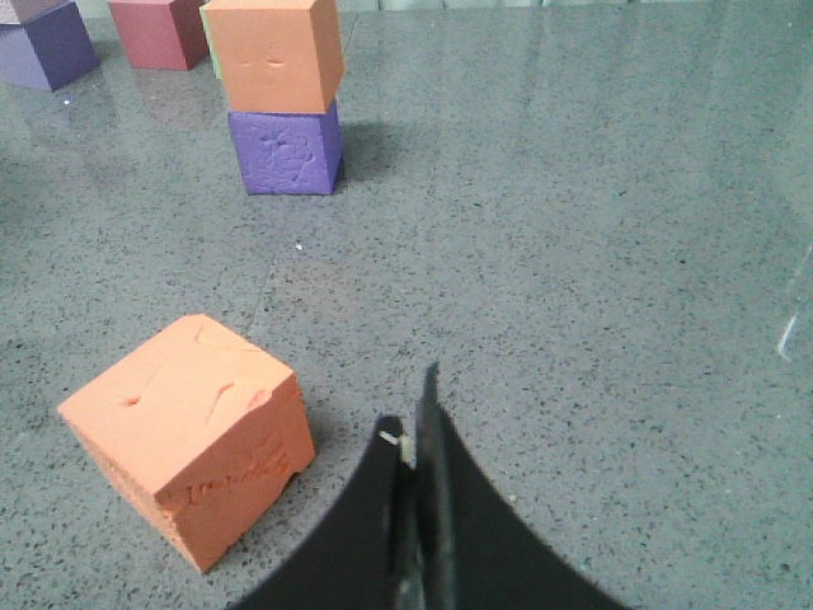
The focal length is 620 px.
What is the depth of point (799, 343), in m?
0.311
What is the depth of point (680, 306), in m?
0.333
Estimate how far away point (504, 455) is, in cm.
27.2
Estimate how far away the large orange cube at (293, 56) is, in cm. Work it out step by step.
True size ≈ 7.7 cm
Endpoints: (217, 56), (342, 56)
Apparent size = 342 − 217 = 125 px
Distance = focal length × true size / apparent size = 620 × 7.7 / 125 = 38.2 cm
